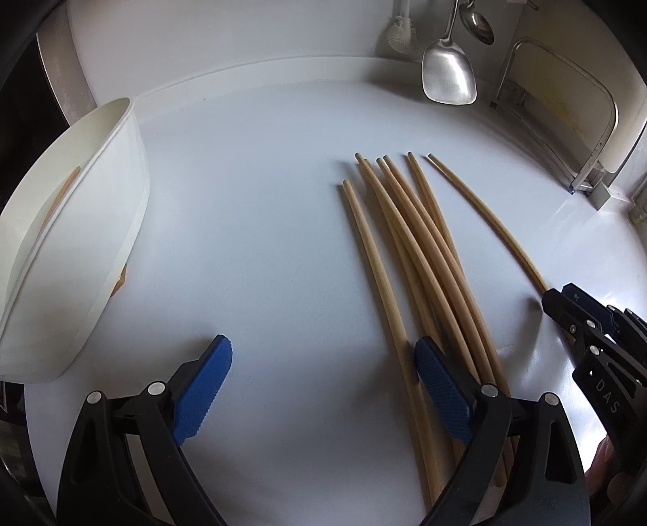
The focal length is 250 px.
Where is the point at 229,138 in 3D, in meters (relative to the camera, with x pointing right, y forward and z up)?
(-0.091, 0.205, 0.128)

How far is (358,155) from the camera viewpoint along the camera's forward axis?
17.6 centimetres

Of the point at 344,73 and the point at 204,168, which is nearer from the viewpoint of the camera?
the point at 204,168

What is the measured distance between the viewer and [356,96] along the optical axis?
0.829 ft

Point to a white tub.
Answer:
(101,227)

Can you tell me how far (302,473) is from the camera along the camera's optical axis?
0.087 metres

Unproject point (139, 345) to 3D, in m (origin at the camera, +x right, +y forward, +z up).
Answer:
(-0.109, 0.113, -0.044)

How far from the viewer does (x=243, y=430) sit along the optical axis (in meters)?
0.097

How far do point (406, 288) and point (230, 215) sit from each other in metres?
0.121

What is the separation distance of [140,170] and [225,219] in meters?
0.081

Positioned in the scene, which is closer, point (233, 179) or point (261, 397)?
point (261, 397)

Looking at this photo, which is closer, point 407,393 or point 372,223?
point 407,393

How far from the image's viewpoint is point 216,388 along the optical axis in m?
0.091

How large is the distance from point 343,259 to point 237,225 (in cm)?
7.1

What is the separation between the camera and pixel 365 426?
9.9 cm

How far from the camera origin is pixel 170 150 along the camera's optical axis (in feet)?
0.668

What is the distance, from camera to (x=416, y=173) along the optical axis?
0.177 m

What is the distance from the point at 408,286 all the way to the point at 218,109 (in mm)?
298
